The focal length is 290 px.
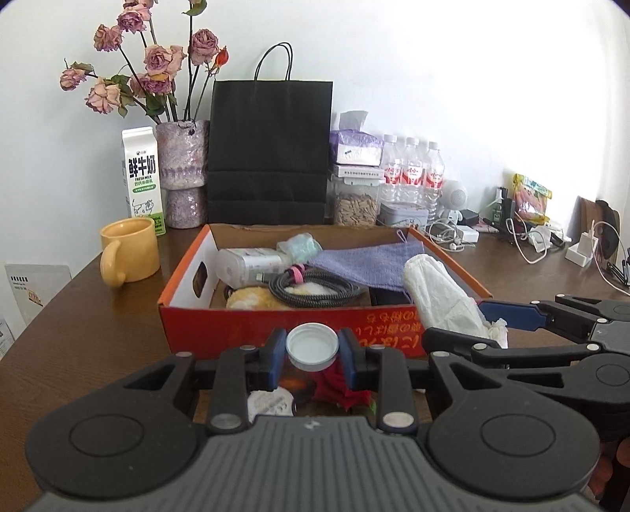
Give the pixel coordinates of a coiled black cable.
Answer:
(315,289)

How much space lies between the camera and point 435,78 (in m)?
0.62

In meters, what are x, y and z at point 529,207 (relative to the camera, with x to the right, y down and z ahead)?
(0.689, -0.177, 0.743)

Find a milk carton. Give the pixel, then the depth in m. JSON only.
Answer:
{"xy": [142, 177], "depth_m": 0.503}

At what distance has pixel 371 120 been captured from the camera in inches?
25.91

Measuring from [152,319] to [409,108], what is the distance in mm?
723

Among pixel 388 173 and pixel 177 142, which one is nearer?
pixel 177 142

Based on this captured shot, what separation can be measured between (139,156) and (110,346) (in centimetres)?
39.6

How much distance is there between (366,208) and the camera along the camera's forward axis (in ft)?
2.07

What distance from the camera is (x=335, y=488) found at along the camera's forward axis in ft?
0.13

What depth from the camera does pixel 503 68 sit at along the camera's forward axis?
0.60 meters

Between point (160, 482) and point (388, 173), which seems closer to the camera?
point (160, 482)

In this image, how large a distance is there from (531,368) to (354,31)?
0.77m

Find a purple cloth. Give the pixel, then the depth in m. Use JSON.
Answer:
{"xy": [365, 264], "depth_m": 0.361}

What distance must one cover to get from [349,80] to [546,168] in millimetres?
748

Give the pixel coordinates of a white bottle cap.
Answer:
[312, 347]

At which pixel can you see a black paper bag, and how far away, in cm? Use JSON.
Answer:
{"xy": [270, 154], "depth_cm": 57.3}

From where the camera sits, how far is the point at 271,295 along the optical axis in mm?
282

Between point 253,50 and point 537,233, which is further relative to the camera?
point 537,233

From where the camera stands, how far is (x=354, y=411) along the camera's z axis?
8.71 inches

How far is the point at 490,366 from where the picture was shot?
11.6 centimetres

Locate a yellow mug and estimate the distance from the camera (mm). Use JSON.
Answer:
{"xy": [130, 250], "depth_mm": 368}

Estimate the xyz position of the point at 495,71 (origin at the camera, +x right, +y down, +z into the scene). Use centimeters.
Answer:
(54.0, -56.9, 60.9)
